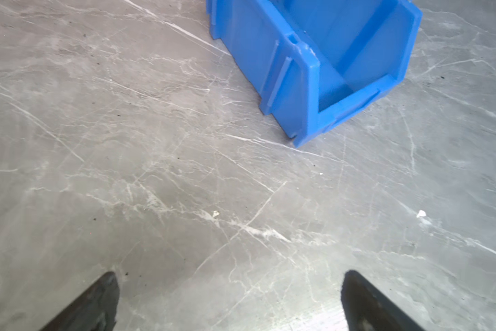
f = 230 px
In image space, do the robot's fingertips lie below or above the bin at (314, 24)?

below

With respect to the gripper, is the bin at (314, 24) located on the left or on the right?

right

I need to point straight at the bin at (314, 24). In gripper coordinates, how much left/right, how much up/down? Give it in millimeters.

right by 129 / up by 93

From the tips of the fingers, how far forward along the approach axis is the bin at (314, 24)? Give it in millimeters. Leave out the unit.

329

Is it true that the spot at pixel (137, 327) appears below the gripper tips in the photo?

yes

